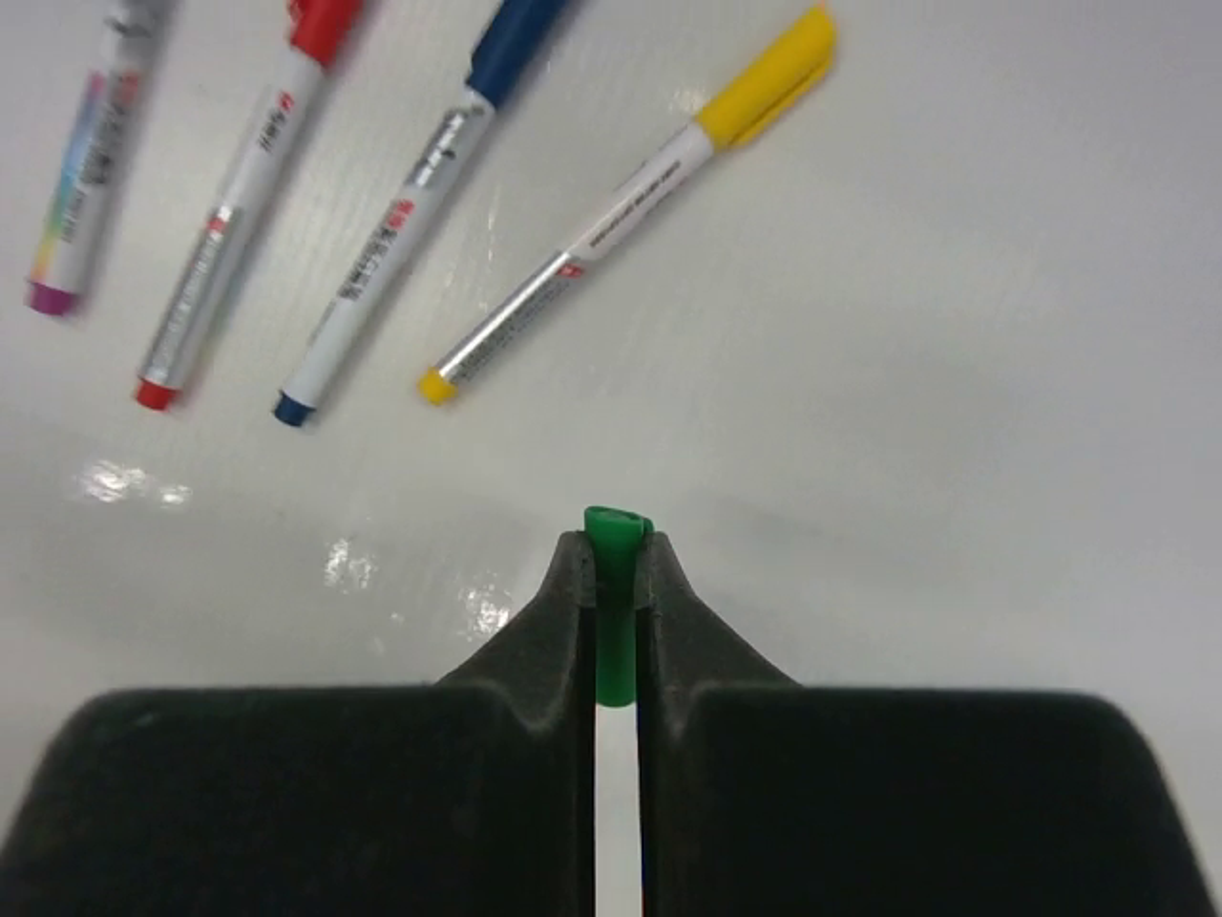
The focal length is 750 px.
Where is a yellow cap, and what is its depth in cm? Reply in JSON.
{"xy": [795, 62], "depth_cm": 18.7}
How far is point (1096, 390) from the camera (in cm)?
21.2
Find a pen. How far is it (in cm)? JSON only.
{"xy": [281, 128], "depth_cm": 18.7}
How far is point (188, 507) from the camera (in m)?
0.211
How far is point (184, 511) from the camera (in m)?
0.212
